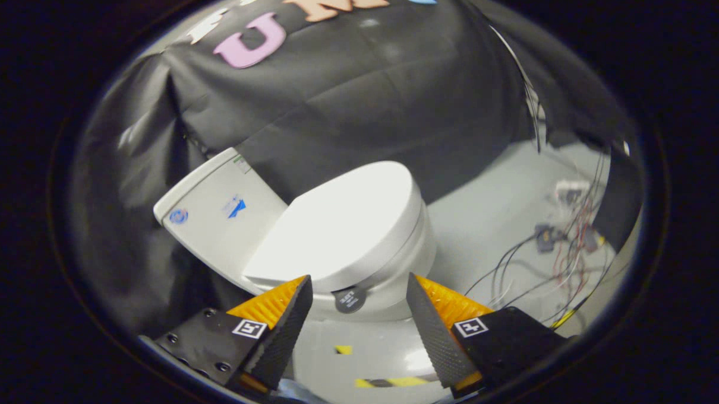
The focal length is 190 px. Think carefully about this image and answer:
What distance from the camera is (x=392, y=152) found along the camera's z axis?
75.2cm

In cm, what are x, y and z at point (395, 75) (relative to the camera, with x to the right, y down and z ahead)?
(13.2, -55.6, 58.5)

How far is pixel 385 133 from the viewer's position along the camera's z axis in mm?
712

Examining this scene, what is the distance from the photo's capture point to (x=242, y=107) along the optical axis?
609 millimetres

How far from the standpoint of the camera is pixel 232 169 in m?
0.501

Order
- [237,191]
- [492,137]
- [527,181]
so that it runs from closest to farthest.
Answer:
[237,191], [527,181], [492,137]

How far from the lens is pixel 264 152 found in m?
0.730

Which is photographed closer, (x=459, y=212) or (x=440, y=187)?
(x=459, y=212)

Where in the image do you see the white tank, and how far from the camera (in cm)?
[216, 216], 42.0 cm

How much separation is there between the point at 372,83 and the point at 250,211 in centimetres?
66.3

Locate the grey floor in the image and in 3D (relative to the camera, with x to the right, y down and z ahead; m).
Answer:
(489,216), at (0.509, 0.061, 0.638)

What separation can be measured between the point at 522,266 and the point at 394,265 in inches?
20.41

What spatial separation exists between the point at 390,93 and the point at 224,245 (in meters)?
0.795

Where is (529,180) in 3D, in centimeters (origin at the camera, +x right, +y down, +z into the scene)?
(78.4, -12.0, 63.8)

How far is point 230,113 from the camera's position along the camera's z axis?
2.002 ft

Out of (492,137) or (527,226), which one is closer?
(527,226)

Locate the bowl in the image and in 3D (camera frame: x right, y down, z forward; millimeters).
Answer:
(395, 269), at (48, 105, 245)

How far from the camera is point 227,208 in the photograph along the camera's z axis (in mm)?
456

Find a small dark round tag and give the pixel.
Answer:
[350,300]

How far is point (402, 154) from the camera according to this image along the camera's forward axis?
0.757 metres

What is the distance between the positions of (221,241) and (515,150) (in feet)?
4.719
